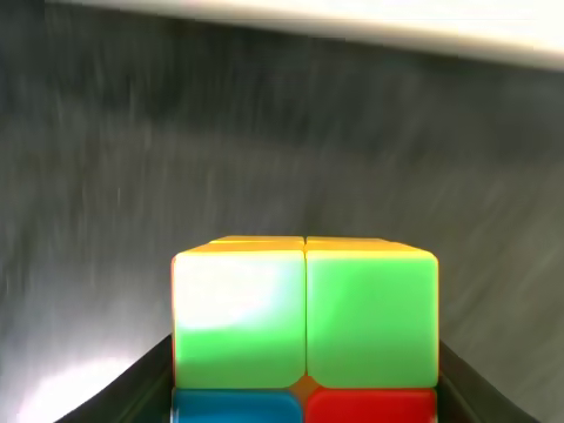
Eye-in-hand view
Could you check which is nearer to the camera, point (521, 48) or point (398, 316)?
Answer: point (398, 316)
depth check: the plastic puzzle cube at (313, 311) beyond point (7, 354)? True or false?
Answer: false
Which is at less depth: point (361, 283) or point (451, 45)?
Answer: point (361, 283)
What's the straight distance from point (548, 203) over to point (451, 45) in mm?
Answer: 110 millimetres
